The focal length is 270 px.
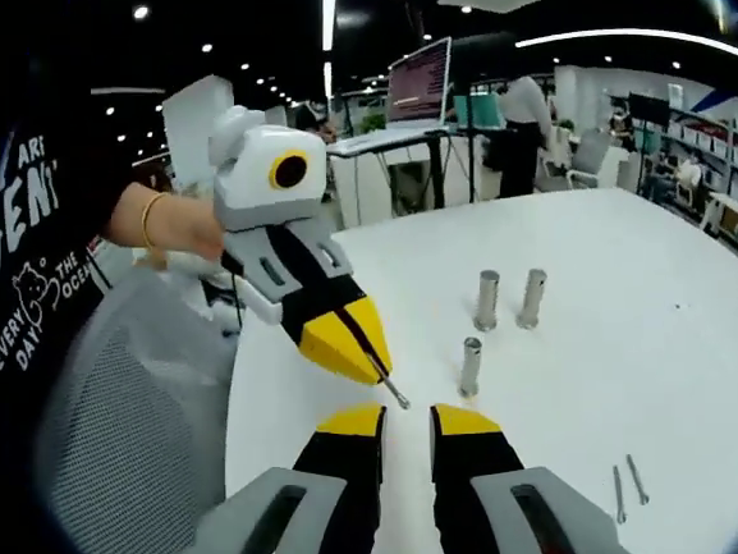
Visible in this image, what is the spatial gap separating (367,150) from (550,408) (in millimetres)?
534

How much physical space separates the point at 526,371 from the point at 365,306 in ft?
0.56

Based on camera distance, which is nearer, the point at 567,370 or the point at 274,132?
the point at 274,132

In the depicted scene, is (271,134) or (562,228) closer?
(271,134)

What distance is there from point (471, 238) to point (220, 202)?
398 mm

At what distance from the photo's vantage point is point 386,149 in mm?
529

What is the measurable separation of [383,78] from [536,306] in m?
5.54

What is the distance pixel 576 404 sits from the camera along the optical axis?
6.40 inches

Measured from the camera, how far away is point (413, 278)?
1.225ft

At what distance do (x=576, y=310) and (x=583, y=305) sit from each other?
1.7 centimetres

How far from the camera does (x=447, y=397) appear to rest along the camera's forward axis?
0.21m

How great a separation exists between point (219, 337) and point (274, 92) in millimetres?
5455

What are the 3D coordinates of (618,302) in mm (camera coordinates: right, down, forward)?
(322, 31, 239)

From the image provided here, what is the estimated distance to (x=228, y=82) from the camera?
10.335 feet

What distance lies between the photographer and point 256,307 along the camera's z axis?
147mm

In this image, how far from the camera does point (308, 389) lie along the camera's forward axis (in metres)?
0.24

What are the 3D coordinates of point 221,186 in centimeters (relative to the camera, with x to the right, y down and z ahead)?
(-9.4, -5.8, 14.7)

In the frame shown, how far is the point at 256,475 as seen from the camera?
0.17 meters

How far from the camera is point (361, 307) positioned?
16.0 centimetres

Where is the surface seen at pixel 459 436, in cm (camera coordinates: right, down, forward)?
(2.9, 5.3, 7.5)

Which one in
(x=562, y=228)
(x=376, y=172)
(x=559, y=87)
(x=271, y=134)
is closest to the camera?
(x=271, y=134)

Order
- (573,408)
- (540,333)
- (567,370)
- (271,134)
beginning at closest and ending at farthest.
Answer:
(271,134) < (573,408) < (567,370) < (540,333)

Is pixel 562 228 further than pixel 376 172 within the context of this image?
No
